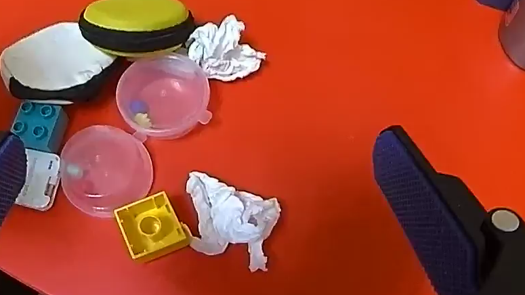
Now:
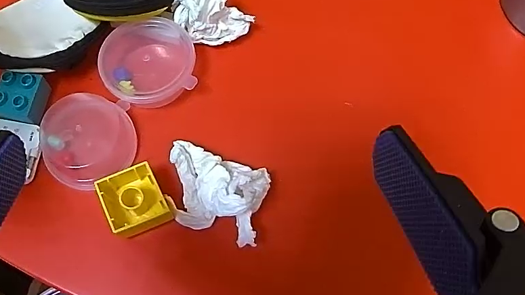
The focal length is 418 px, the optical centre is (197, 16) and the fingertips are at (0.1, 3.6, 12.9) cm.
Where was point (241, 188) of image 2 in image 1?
[254, 217]
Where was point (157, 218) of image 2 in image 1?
[173, 244]
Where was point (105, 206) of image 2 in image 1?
[124, 232]
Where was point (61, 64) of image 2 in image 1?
[79, 96]
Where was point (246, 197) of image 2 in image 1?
[260, 226]
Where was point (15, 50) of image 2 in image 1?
[35, 82]
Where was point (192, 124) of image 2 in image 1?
[206, 156]
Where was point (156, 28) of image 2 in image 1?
[172, 63]
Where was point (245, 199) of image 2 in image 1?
[258, 228]
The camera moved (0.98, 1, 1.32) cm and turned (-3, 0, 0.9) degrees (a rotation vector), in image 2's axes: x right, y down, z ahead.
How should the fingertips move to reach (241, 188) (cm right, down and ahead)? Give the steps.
Match in image 1: (254, 217)
Lens distortion: too large to triangulate
Estimated depth: about 19.1 cm
Right of the camera: about 2.2 cm
Down from the camera: about 8.4 cm
Offset = (right, down, depth) - fingertips = (2.2, 8.4, 19.1) - (0.1, 3.6, 12.9) = (2.1, 4.8, 6.2) cm
Between the fingers? no
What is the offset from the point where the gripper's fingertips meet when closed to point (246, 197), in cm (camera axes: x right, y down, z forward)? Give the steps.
Match in image 1: (260, 226)
Lens distortion: too large to triangulate
Estimated depth: about 18.5 cm
Right of the camera: about 2.4 cm
Down from the camera: about 8.7 cm
Offset = (right, down, depth) - fingertips = (2.4, 8.7, 18.5) - (0.1, 3.6, 12.9) = (2.3, 5.1, 5.6) cm
Between the fingers? no
